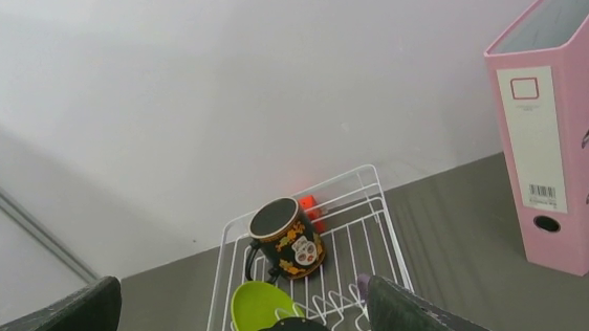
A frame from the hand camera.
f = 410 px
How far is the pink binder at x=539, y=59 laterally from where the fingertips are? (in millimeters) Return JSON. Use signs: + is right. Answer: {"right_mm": 263}
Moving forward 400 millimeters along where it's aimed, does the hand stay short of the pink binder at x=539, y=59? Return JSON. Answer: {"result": false}
